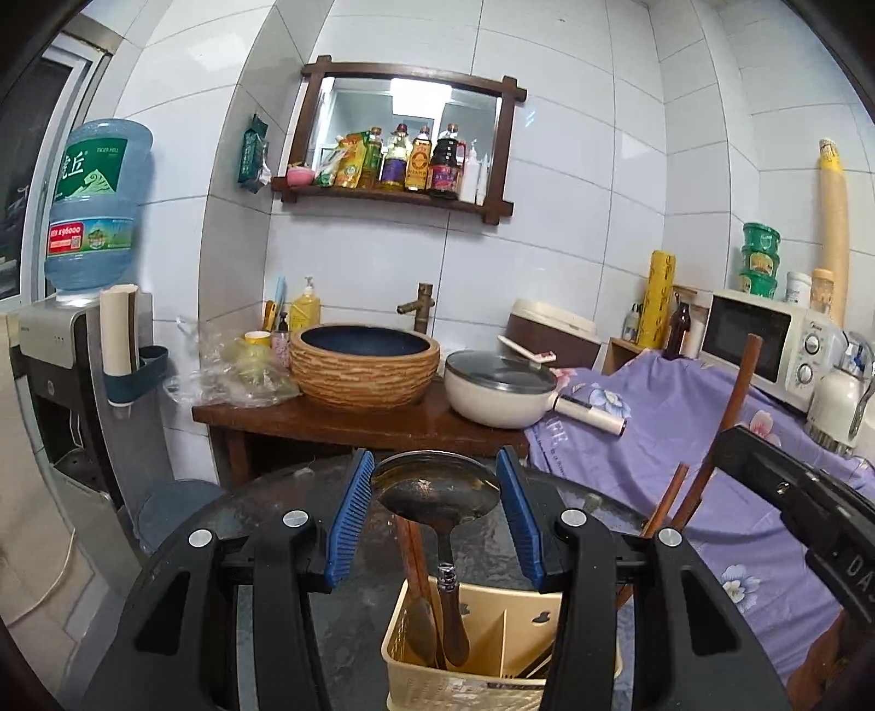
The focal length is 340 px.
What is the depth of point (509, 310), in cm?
112.6
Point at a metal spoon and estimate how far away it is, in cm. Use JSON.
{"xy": [438, 490], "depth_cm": 11.0}
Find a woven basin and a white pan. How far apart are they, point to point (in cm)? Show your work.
Woven basin: pixel (354, 366), depth ≈ 67.5 cm
White pan: pixel (490, 388), depth ≈ 71.4 cm
Difference in the image plane ≈ 28.9 cm
Depth difference = 71.4 - 67.5 = 3.9 cm
Distance = √(difference in the image plane² + depth difference²) = √(28.9² + 3.9²) = 29.2 cm
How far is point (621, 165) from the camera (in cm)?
99.2
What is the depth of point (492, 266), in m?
1.08
